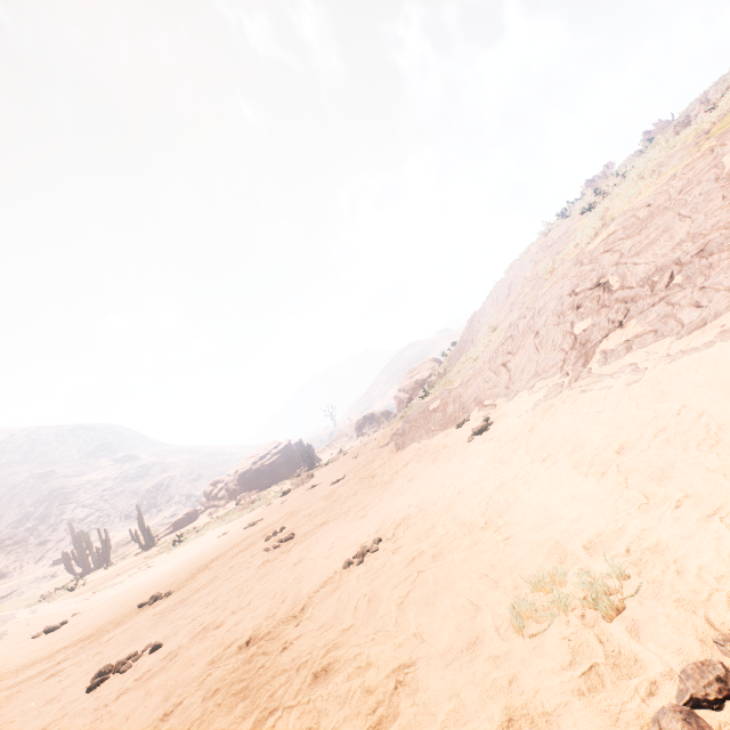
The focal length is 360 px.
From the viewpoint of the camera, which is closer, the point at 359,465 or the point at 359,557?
the point at 359,557

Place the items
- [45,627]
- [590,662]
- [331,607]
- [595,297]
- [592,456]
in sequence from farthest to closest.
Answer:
[45,627] > [595,297] > [592,456] > [331,607] > [590,662]

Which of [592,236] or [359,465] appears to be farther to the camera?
[359,465]

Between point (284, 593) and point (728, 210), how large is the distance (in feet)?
25.3

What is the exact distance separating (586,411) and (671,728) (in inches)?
159

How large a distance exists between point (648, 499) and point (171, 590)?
8.79 meters

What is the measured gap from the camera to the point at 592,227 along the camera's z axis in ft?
28.0

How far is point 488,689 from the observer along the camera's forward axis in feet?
5.59

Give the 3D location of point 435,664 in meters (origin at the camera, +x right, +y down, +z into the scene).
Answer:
(0.39, 1.66, 2.02)

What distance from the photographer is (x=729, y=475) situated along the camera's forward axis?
235 centimetres

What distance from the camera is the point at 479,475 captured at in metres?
5.22

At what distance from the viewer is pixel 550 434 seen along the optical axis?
489 centimetres

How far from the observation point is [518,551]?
9.05 ft

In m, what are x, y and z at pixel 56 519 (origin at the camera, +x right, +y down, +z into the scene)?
(-54.63, 27.36, 64.62)

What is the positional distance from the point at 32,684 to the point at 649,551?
8004mm

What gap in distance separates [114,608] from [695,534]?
38.4ft

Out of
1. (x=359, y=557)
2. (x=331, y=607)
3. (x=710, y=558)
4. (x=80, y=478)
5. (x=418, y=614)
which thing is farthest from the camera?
(x=80, y=478)

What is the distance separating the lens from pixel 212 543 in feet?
41.3

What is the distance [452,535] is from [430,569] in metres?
0.68

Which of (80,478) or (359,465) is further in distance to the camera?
(80,478)

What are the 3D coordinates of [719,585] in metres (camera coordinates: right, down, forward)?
(1.62, 1.01, 1.67)

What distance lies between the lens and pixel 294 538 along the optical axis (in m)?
7.16

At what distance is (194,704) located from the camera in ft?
9.21
